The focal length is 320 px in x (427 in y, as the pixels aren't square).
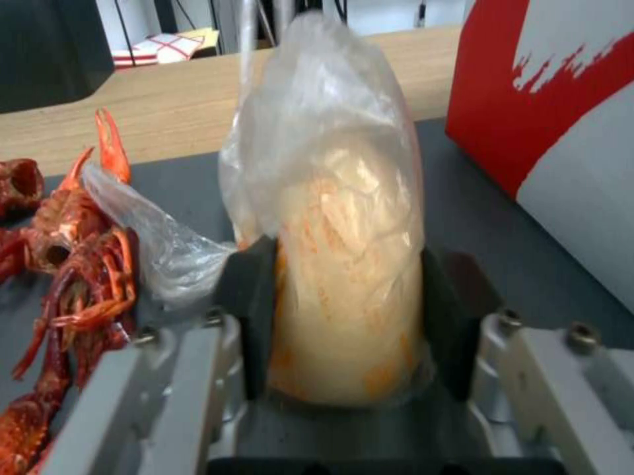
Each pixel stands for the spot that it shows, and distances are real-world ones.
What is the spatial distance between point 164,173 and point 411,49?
30.8 cm

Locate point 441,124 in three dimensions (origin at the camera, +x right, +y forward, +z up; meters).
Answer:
(0.093, 0.240, 0.064)

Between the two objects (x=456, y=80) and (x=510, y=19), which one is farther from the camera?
(x=456, y=80)

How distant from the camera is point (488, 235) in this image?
0.509 ft

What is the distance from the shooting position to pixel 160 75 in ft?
1.410

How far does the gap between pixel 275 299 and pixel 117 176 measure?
14.0 cm

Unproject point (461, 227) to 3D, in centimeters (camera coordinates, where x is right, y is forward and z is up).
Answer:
(7.2, 16.2, 0.4)

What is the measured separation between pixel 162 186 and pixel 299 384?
16.3 centimetres

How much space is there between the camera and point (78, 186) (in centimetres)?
17.7

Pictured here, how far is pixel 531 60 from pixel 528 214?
5.7cm

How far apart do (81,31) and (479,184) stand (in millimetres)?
420

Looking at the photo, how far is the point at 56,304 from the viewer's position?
0.387 feet

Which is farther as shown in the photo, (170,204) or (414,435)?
(170,204)

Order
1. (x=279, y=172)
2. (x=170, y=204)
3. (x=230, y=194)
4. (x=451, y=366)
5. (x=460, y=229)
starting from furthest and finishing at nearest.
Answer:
(x=170, y=204) > (x=460, y=229) > (x=230, y=194) > (x=279, y=172) > (x=451, y=366)

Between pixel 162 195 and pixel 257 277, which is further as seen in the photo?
pixel 162 195

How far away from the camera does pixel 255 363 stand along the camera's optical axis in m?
0.087

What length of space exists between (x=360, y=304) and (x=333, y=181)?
3.0cm

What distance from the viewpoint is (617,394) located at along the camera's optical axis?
2.63 inches

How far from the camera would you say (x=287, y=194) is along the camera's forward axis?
0.362ft

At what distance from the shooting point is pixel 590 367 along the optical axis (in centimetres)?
6.9

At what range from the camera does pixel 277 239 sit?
0.110 meters

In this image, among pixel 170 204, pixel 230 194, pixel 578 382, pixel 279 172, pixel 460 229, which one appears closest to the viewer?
pixel 578 382

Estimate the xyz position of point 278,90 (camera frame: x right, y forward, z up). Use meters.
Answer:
(-0.015, 0.121, 0.042)
